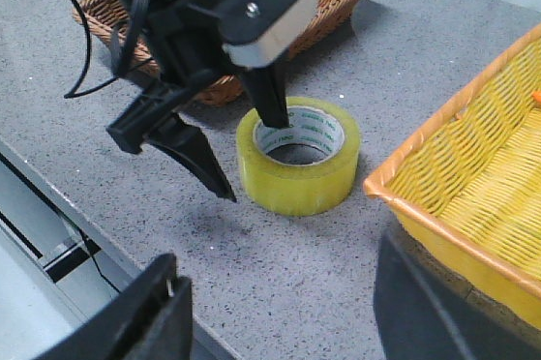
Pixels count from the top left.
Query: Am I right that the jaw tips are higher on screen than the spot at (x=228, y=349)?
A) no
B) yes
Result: B) yes
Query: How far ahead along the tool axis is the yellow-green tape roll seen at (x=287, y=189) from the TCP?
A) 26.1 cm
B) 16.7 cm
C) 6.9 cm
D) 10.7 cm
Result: A) 26.1 cm
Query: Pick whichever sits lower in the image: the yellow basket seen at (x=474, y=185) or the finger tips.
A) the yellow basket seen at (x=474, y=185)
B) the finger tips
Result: B) the finger tips
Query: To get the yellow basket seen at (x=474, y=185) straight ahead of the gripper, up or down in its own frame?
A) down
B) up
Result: A) down
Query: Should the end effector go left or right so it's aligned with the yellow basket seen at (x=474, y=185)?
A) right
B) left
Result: A) right
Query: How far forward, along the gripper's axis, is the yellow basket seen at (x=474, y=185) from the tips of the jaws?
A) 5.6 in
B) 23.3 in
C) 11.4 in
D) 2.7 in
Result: C) 11.4 in
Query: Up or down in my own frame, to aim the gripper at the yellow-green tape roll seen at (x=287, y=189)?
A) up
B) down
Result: B) down
